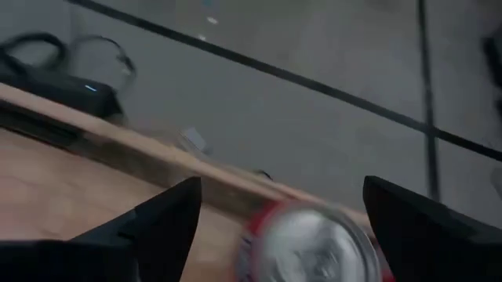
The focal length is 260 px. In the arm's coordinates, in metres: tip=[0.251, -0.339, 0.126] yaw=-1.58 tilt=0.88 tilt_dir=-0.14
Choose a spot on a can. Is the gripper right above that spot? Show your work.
Can: pixel (303, 245)
Where the gripper would land: (242, 236)
Error right in the picture ≈ 0.012 m
Error up in the picture ≈ -0.023 m
Picture right, in the arm's axes = (cos(yaw), sin(yaw)) = (cos(-1.58), sin(-1.58)) = (-0.009, -1.000)
Picture up, in the arm's axes = (-sin(yaw), cos(yaw)) = (1.000, -0.009)
Move = error right × picture right + error up × picture up = 0.012 × (-0.009, -1.000) + (-0.023) × (1.000, -0.009) = (-0.023, -0.012) m
Target = tip + move = (0.251, -0.339) + (-0.023, -0.012) = (0.228, -0.351) m
Distance to move = √((-0.023)² + (-0.012)²) = 0.026 m
Lined up (within 0.02 m)? 0.026 ≥ 0.02, so no
